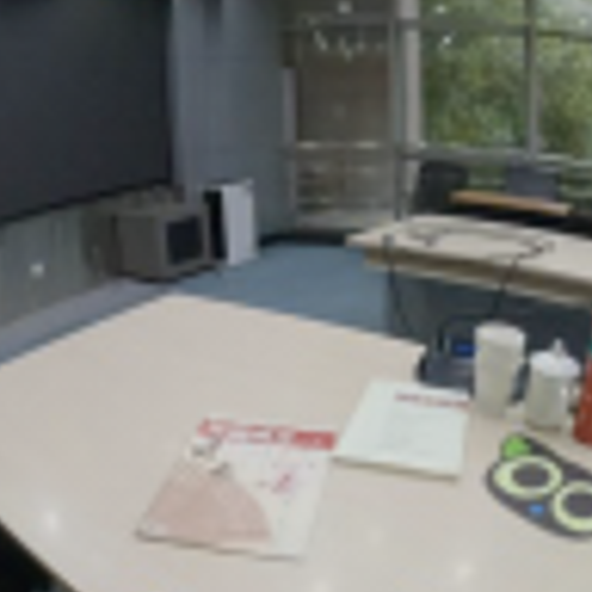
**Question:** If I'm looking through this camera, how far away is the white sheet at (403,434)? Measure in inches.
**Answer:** roughly 30.6 in

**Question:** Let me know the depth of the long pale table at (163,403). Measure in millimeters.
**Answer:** roughly 921 mm

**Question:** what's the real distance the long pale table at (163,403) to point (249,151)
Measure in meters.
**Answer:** roughly 4.680 m

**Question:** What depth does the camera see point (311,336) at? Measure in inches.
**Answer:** roughly 47.1 in

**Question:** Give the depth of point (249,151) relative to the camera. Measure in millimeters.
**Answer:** roughly 5291 mm

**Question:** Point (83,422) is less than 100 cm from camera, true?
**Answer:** yes

